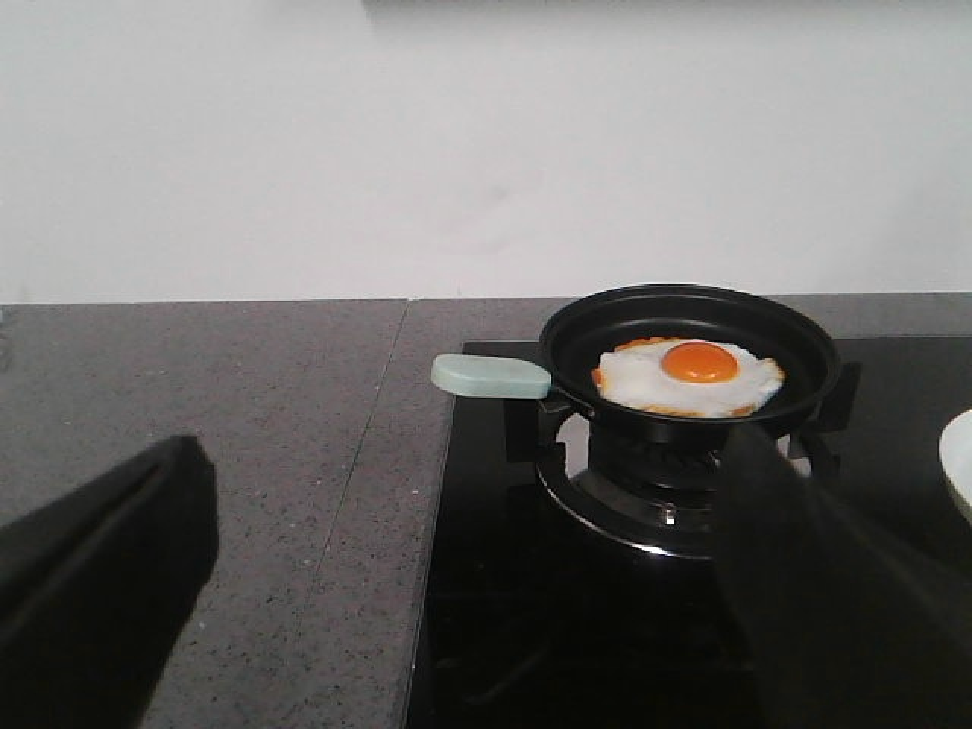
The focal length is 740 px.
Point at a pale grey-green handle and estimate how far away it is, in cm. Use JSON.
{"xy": [471, 375], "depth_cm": 35.3}
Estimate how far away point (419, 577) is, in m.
0.40
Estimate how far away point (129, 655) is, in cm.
8.3
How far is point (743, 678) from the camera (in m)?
0.33
